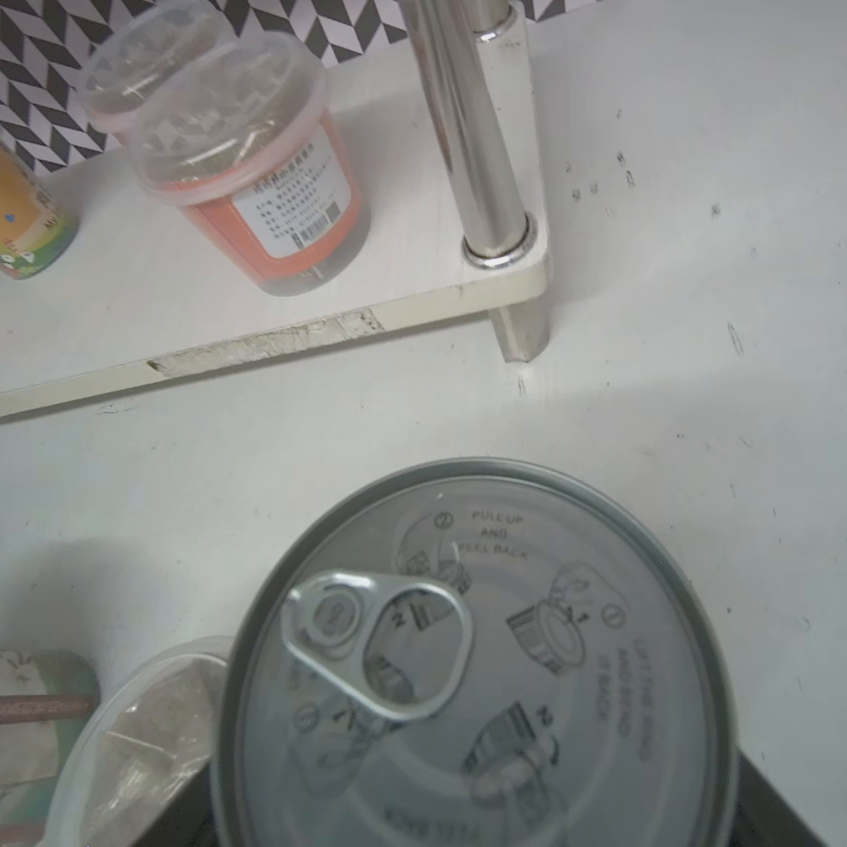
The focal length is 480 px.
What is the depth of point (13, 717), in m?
0.19
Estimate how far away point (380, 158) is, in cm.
24.3
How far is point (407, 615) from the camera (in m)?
0.08
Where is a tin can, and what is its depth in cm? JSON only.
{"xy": [478, 688], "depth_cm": 7.1}
